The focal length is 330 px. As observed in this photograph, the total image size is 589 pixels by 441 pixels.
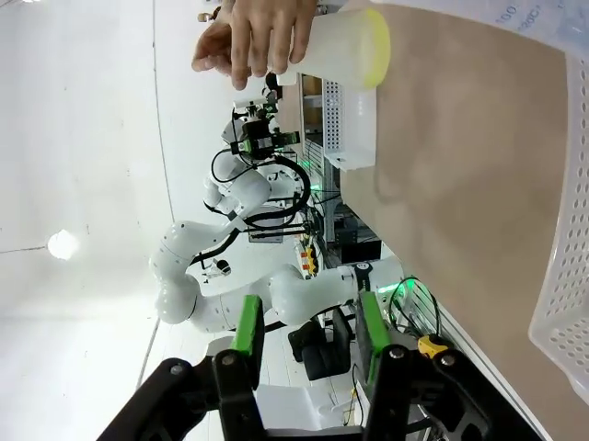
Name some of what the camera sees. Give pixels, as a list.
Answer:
- flask (333, 47)

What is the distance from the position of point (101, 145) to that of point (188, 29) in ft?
5.86

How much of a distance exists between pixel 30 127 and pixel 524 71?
16.119ft

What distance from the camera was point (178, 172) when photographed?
400.8 cm

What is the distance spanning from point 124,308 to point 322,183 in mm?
2808

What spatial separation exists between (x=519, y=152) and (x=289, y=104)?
1.76 metres

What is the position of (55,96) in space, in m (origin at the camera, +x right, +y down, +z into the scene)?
(-3.058, -1.638, 3.259)

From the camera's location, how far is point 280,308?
88.6 cm

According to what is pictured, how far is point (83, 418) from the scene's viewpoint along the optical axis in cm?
204.9

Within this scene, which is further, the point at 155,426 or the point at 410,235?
the point at 410,235

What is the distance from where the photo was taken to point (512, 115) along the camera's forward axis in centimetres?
31.1

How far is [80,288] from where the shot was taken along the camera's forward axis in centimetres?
359.9

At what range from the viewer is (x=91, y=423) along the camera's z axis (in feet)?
6.67

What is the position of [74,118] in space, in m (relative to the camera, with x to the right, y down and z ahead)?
(-2.804, -1.348, 3.434)

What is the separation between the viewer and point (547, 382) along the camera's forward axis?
26.8 cm

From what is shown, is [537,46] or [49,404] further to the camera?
[49,404]

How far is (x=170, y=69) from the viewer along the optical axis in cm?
353.0

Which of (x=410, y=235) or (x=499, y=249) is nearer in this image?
(x=499, y=249)
